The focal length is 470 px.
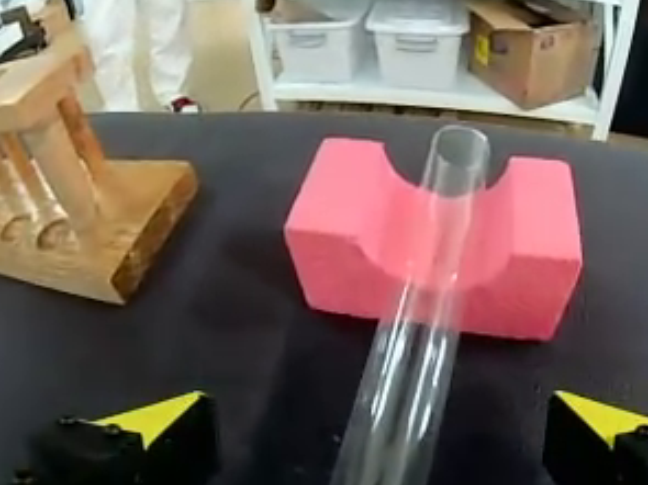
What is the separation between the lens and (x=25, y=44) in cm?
299.9

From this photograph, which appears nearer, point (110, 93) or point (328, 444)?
point (328, 444)

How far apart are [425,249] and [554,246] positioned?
0.035 metres

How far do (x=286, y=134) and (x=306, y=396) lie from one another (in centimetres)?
13.7

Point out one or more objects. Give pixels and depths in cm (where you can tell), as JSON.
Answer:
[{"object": "pink foam block", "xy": [532, 255], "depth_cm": 10.7}, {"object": "test tube", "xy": [381, 475]}]

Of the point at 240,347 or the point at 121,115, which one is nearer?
the point at 240,347

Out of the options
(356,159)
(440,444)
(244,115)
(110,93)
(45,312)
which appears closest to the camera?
(440,444)

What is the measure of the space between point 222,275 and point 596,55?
5.016 feet

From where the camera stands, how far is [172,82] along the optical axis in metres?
1.732

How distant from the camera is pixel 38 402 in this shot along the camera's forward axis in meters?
0.135

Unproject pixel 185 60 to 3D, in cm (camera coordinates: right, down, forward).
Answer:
(-57.4, -72.1, 171.0)

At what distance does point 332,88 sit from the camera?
1.466 m

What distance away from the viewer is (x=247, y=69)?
207.1cm

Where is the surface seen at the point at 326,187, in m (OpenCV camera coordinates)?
(0.001, -0.016, 0.133)

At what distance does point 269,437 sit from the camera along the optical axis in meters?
0.122

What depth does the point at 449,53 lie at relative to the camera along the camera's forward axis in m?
1.278

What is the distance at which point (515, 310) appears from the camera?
12.2 centimetres

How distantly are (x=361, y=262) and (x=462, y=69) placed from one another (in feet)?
4.998
